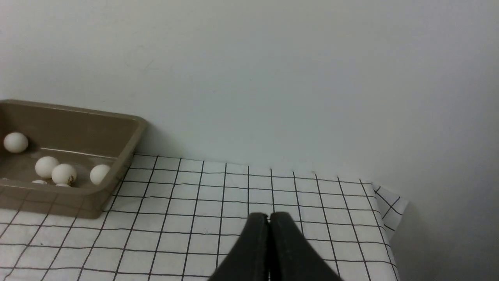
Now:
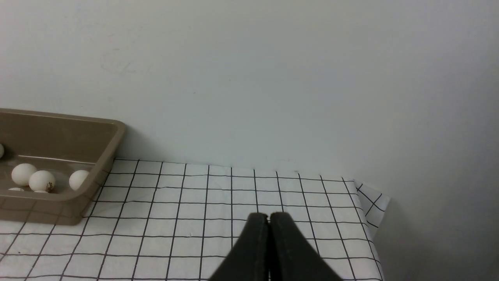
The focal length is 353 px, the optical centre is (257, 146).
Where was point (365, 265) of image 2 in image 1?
[381, 268]
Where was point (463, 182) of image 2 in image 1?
[484, 187]
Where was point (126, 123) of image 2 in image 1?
[146, 120]
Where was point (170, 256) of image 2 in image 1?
[187, 252]
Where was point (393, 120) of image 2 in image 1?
[414, 123]
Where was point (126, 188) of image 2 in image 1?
[145, 183]
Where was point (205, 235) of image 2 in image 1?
[221, 233]
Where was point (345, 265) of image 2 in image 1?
[361, 268]
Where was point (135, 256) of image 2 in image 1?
[153, 252]
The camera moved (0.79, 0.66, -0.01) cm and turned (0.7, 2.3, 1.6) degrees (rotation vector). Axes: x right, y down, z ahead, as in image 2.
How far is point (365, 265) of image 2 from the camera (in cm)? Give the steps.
In image 1: (381, 268)
Lens distortion: small
Without the rotation = (381, 268) rotated by (-0.7, -2.3, -1.6) degrees = (369, 268)
Parallax in x = 369 - 365 = 4 px, too small to triangulate
Depth: about 58.6 cm
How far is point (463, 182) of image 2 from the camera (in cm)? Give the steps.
In image 1: (484, 187)
Lens distortion: small
Without the rotation = (484, 187) rotated by (-0.7, -2.3, -1.6) degrees = (466, 184)
Parallax in x = 466 - 463 = 3 px, too small to triangulate
Depth: about 78.0 cm
